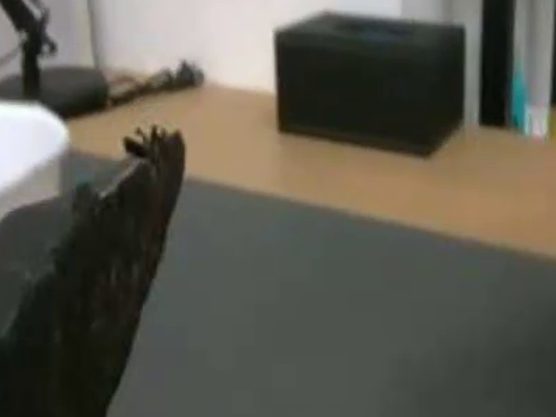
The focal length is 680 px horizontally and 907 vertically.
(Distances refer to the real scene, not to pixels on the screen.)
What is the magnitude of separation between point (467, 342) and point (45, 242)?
1.250ft

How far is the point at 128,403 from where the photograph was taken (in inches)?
17.74

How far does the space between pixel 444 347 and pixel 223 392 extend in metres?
0.143

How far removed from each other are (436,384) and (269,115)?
1.675 feet

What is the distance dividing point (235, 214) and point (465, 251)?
21.9 cm

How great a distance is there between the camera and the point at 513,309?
1.512ft

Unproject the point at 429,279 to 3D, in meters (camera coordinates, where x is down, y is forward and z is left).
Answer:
(0.040, 0.509, -0.116)

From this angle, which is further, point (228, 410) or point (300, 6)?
point (300, 6)

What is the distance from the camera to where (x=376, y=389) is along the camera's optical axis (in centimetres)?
42.1

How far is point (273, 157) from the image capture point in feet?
2.500

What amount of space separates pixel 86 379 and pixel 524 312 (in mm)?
406

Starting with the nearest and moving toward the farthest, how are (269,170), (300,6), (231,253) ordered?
(231,253), (269,170), (300,6)

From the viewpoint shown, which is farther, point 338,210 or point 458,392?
point 338,210

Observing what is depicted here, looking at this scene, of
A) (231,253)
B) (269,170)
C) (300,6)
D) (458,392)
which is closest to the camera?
(458,392)

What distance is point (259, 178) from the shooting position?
71.3cm

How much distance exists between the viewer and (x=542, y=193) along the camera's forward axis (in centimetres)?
60.7

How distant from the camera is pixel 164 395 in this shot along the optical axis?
0.452 m

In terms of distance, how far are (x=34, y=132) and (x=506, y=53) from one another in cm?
62.9

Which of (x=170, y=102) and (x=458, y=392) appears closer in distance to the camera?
(x=458, y=392)

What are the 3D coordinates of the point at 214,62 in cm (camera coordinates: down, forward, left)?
(-16.6, 104.5, 8.9)

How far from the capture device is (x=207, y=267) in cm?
57.1

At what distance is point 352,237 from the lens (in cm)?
57.9

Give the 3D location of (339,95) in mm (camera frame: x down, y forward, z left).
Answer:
(-100, 793, -74)
